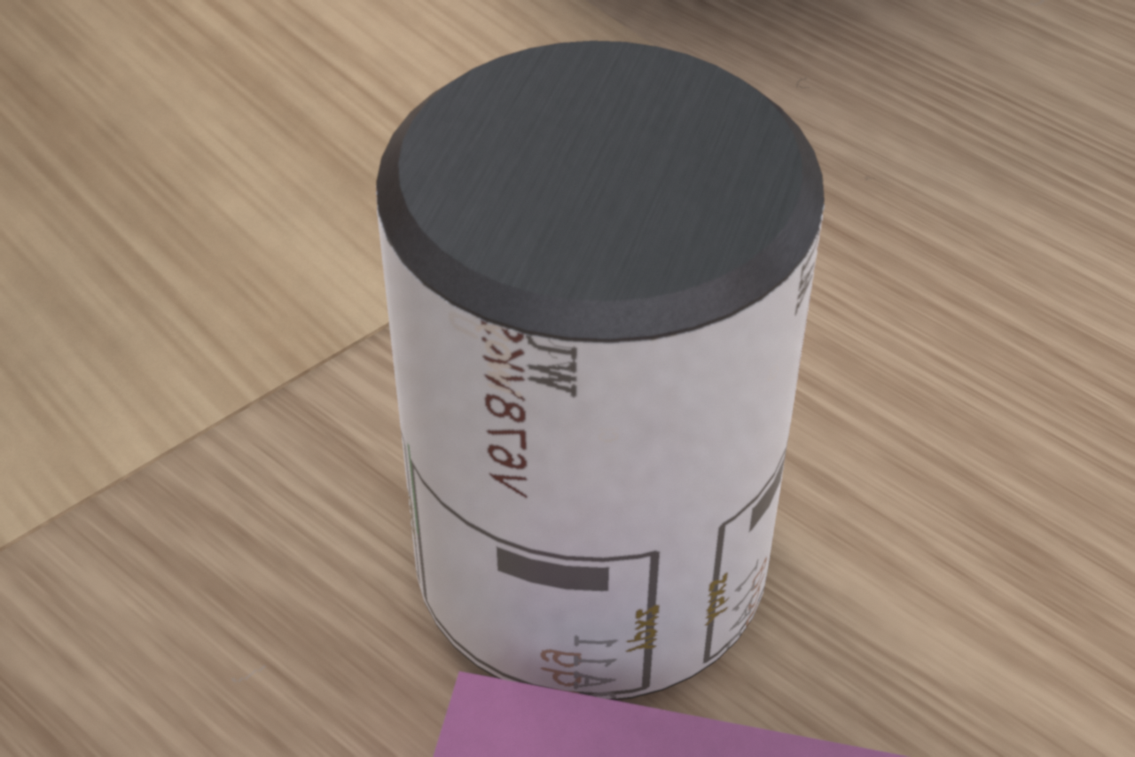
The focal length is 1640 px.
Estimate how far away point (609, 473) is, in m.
0.27
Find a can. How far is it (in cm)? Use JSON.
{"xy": [596, 355], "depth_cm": 24.8}
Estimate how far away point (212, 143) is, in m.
0.44
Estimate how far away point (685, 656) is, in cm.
31.7
